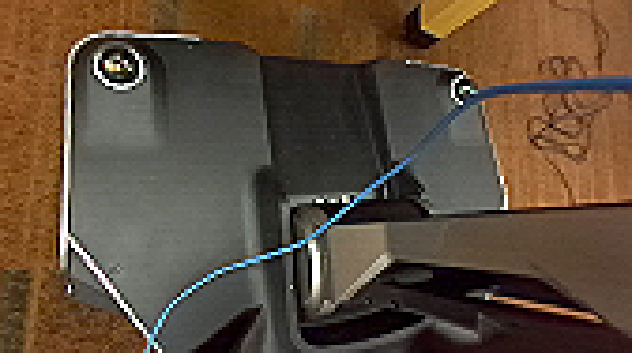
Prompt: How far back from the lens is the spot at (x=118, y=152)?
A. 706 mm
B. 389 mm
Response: B

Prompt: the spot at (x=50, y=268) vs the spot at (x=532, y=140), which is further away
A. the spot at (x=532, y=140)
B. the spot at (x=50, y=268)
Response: A

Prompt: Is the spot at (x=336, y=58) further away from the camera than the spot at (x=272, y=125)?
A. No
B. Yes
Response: B

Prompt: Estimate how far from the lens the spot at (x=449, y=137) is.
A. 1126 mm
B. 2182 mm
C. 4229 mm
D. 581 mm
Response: D

